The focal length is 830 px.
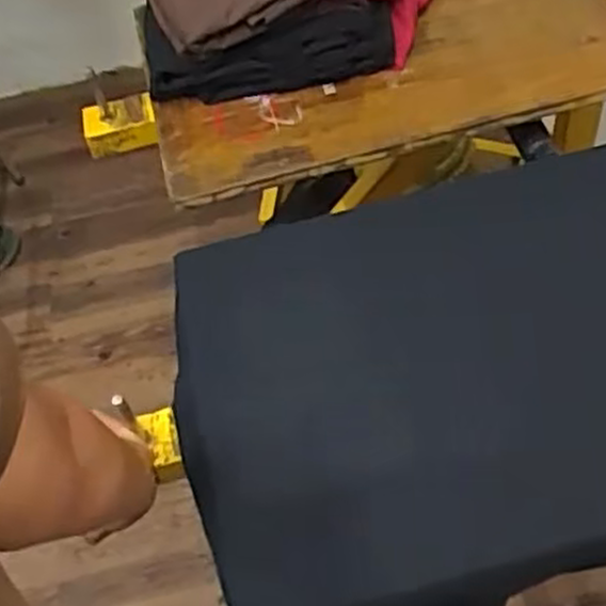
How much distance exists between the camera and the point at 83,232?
2156 millimetres

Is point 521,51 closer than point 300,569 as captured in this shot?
No

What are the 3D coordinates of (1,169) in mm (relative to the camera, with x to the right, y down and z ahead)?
(-784, -349, 2177)

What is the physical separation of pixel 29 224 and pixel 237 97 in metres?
1.31

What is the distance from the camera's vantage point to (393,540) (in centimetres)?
70.9

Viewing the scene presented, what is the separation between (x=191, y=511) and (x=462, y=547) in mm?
1007

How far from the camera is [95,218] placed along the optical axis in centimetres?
216.2

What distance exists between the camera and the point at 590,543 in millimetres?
661

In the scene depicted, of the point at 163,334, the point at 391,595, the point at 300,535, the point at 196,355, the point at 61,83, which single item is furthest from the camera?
the point at 61,83

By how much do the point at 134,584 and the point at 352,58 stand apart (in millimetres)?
1043

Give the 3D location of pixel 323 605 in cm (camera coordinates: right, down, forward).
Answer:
(1.7, 24.1, 66.6)

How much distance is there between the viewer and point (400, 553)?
0.69 meters

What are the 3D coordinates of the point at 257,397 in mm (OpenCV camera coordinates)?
(-44, 93, 822)

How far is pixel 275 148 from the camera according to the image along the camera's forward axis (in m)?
0.97

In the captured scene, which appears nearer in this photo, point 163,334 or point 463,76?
point 463,76

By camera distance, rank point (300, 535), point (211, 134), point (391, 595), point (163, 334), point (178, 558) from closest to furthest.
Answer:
1. point (391, 595)
2. point (300, 535)
3. point (211, 134)
4. point (178, 558)
5. point (163, 334)

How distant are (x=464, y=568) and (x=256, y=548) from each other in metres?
0.18

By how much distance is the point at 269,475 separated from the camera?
2.536ft

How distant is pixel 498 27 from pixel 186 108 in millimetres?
414

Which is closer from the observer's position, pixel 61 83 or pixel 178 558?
pixel 178 558

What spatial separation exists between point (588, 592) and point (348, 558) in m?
0.90

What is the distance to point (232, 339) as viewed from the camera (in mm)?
849

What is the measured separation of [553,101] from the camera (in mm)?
958
